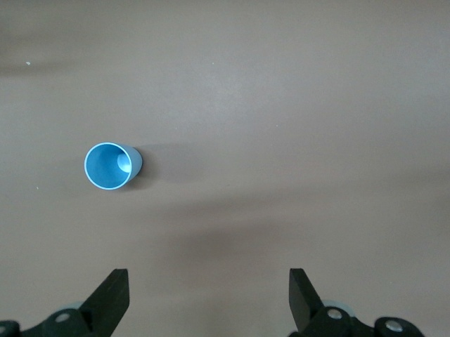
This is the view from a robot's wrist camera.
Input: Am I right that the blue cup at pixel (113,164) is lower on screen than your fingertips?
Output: No.
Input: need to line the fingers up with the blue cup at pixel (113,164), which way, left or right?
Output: Hmm, left.
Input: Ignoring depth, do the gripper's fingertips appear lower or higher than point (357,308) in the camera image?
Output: The gripper's fingertips are higher in the camera image.
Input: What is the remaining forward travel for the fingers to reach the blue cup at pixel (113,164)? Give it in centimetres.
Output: 38.5 centimetres ahead.
